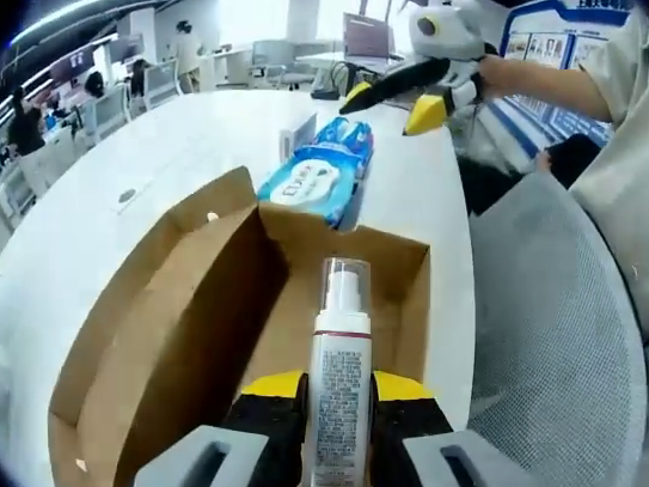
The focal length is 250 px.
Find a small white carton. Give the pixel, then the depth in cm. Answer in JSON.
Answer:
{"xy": [298, 134], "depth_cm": 40.8}

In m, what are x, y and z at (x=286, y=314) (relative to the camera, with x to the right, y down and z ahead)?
(-0.038, 0.069, 0.241)

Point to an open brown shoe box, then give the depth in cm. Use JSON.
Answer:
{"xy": [172, 340], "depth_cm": 13.4}

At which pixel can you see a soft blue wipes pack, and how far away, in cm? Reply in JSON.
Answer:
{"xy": [320, 172], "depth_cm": 33.3}

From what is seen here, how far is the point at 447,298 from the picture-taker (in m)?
0.262

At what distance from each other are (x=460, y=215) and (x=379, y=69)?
2.622 feet

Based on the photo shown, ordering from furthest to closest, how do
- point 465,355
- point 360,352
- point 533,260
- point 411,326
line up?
point 533,260
point 465,355
point 411,326
point 360,352

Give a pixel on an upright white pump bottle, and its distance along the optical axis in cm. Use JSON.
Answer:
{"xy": [340, 400], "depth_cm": 9.0}

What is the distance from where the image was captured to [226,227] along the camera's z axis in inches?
8.28

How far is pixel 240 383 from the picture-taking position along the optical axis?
0.191 metres

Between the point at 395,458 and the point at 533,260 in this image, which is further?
the point at 533,260

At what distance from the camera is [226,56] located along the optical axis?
3200 millimetres

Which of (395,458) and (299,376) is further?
(299,376)

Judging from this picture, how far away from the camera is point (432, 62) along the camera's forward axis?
207 mm

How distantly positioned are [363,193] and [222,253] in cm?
26.0

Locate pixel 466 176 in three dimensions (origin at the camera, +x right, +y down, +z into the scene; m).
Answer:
(0.588, -0.289, 0.909)

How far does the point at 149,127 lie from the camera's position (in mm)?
623

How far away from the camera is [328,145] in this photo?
0.386 meters

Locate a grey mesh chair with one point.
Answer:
(555, 340)

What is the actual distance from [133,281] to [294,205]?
0.215m

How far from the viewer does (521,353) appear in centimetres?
19.1

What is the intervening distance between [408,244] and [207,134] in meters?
0.562
